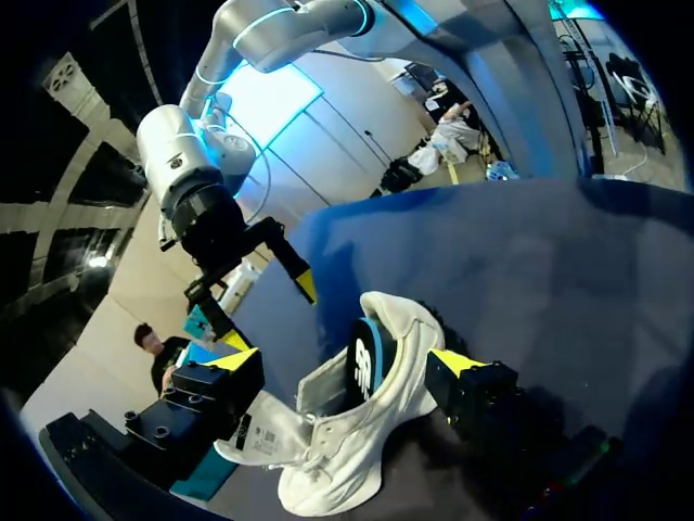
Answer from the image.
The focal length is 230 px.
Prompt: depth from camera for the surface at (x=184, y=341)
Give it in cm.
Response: 154.0 cm

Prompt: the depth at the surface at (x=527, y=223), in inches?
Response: 9.0 in

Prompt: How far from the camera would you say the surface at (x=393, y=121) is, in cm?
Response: 227.1 cm

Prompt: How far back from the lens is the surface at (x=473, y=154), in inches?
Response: 68.1 in

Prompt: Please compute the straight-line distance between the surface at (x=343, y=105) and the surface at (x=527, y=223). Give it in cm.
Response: 245.4 cm

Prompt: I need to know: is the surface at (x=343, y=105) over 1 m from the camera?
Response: yep

